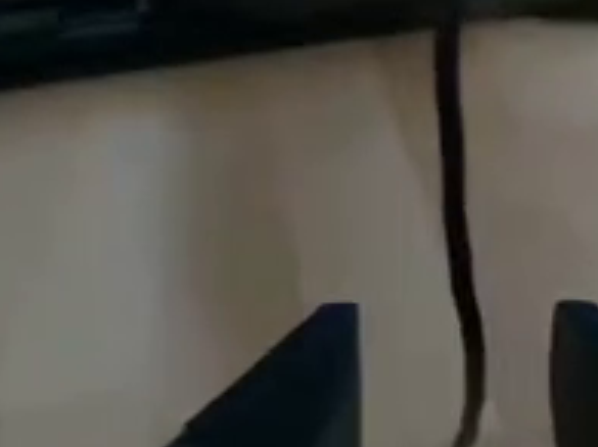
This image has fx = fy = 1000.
Guess how far the surface at <541, 228> is from the lens. (Unit: inches) Just the number.
Answer:
12.2
I need to know if the surface at <323, 430> is closer than 1 in to the camera.
Answer:
No.
Of the surface at <108, 411> and the surface at <154, 71>, which is a longer way from the camera?
Answer:
surface at <154, 71>
I'd like to know the distance between the surface at <154, 71> and the surface at <323, 430>. (Unit: inches) Just the number.
Answer:
14.7
Estimate how far from the lens the surface at <216, 206> is. (Unit: inches) Just the number.
Answer:
13.6
